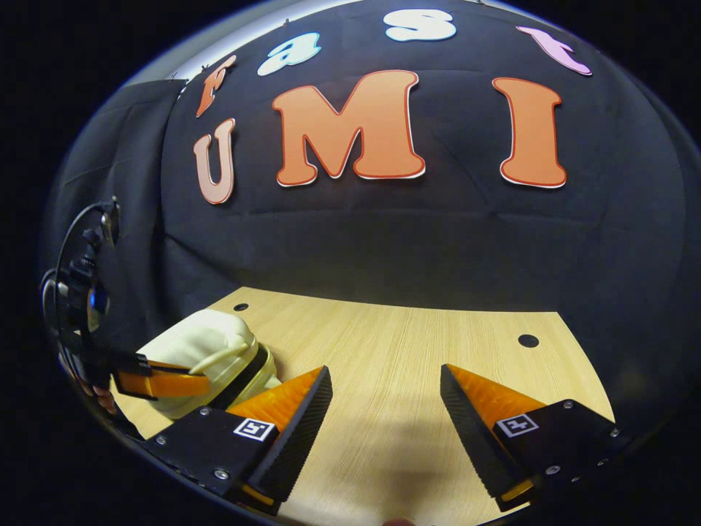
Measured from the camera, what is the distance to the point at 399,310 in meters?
0.610

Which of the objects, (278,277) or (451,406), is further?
(278,277)

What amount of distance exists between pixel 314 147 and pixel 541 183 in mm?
513

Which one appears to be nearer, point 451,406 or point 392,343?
point 451,406

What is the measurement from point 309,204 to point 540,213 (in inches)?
21.38

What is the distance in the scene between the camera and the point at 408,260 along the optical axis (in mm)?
545

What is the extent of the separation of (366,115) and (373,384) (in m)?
0.622

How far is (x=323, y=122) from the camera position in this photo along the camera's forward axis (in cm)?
45.1

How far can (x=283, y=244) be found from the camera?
2.170ft

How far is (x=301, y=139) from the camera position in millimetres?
489

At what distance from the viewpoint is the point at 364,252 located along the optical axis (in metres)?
0.578

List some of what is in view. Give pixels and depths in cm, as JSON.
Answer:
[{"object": "black cloth wall", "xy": [385, 248], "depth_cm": 55.0}]

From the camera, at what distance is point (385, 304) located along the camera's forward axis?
64.1 cm

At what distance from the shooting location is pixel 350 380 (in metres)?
0.396

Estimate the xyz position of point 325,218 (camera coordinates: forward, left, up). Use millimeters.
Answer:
(569, 64, 124)

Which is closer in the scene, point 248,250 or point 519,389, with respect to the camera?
point 519,389

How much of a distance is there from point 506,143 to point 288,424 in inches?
21.64

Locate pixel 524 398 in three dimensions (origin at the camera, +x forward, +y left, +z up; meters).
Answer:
(0.073, -0.085, -0.078)
